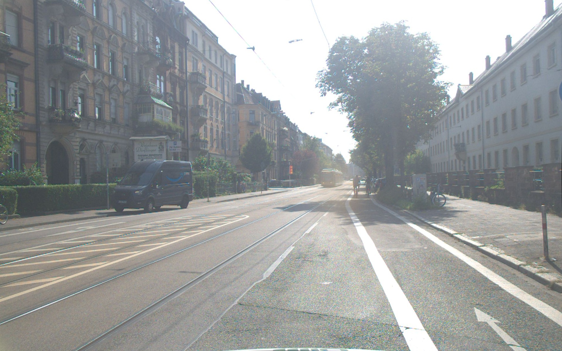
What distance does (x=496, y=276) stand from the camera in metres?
7.41

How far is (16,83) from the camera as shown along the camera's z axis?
92.0ft

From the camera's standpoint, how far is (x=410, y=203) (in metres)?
21.7

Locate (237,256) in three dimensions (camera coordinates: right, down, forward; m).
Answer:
(-0.94, 1.57, 9.25)

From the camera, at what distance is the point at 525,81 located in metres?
35.5

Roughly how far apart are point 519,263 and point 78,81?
31.0m

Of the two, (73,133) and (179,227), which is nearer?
(179,227)

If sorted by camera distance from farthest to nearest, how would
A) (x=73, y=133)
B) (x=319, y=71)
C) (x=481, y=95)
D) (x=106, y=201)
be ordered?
1. (x=481, y=95)
2. (x=319, y=71)
3. (x=73, y=133)
4. (x=106, y=201)

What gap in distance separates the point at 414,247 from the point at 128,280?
19.3 feet

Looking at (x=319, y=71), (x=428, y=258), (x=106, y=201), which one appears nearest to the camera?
(x=428, y=258)

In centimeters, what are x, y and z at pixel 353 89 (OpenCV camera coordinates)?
(536, -628, 3748)

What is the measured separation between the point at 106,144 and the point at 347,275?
110 ft

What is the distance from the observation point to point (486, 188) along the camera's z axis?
2472cm

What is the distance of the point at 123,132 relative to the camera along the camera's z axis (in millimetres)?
39803

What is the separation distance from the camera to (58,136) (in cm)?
3094

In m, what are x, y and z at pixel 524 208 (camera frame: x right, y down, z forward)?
(8.94, 1.30, 17.72)

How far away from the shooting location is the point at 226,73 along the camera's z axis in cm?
6922

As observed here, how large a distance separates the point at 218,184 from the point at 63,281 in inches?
1650

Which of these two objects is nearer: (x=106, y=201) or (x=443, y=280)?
(x=443, y=280)

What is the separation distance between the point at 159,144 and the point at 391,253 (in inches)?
1094

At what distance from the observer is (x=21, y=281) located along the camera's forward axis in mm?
7381

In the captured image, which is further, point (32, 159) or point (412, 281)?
point (32, 159)

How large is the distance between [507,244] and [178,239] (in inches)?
309
